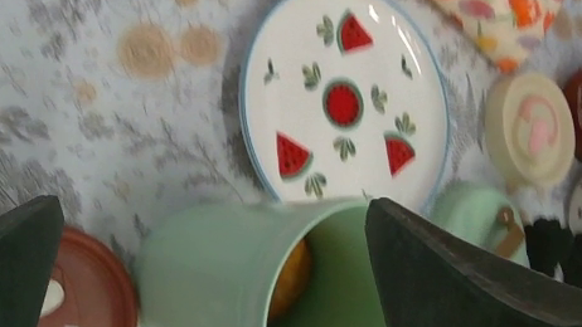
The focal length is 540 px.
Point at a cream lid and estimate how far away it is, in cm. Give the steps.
Pixel: (532, 126)
Opposite edges: (527, 73), (531, 187)
Apparent size = √((531 − 527)² + (187 − 73)²) = 114 px
Actual size ≈ 11.3 cm
Depth = focal length × actual size / apparent size = 540 × 11.3 / 114 = 53.5 cm
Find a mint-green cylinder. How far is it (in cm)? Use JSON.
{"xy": [214, 293], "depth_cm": 24.7}
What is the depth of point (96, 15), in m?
0.354
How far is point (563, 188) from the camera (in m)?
0.569
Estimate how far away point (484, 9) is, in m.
0.481
